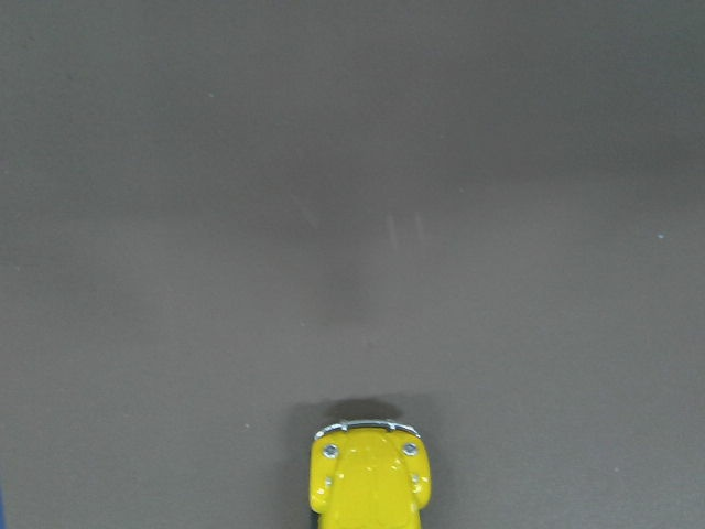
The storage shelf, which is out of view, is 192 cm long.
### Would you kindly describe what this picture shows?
The picture shows the front part of a yellow toy car with a silver bumper at the bottom edge, on a mostly empty grey surface.

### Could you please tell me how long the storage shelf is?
The storage shelf is 192 cm long.

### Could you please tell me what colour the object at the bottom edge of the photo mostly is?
It is mostly bright yellow.

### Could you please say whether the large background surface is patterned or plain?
It is mostly plain, with a few faint pale streaks and tiny light specks.

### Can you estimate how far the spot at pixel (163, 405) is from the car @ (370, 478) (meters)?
0.090

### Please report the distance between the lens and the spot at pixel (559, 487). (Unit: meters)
0.230

